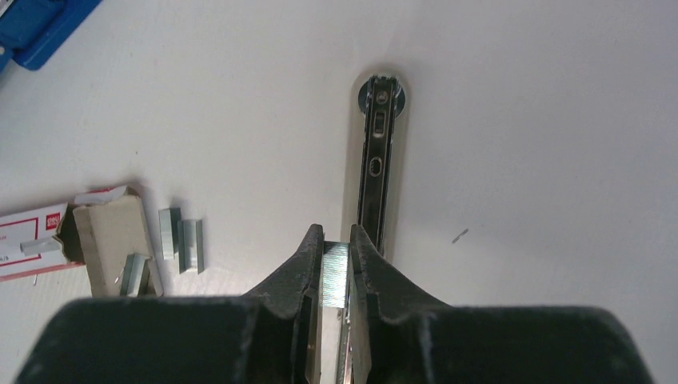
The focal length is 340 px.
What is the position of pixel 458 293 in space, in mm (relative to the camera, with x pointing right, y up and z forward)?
(72, -63, 214)

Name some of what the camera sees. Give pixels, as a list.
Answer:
- silver staple strip [336,273]

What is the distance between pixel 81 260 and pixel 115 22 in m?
0.152

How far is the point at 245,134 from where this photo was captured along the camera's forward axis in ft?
0.708

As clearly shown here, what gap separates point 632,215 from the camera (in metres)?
0.205

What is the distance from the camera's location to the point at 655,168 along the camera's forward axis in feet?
0.665

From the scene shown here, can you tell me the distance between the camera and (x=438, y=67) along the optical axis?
0.679 feet

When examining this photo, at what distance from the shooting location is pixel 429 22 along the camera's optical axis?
0.676ft

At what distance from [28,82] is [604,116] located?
362mm

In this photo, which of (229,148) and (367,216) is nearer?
(367,216)

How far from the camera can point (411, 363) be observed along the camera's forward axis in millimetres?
36

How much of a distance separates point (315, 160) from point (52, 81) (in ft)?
0.588

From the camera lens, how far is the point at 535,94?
205mm

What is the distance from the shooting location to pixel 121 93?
0.717 ft

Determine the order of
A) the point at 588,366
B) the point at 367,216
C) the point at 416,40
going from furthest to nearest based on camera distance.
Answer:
the point at 416,40 → the point at 367,216 → the point at 588,366

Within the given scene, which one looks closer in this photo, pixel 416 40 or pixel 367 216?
pixel 367 216

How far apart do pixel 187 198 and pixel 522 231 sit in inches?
8.31

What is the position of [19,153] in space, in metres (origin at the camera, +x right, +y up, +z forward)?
(-0.213, 0.026, 0.224)
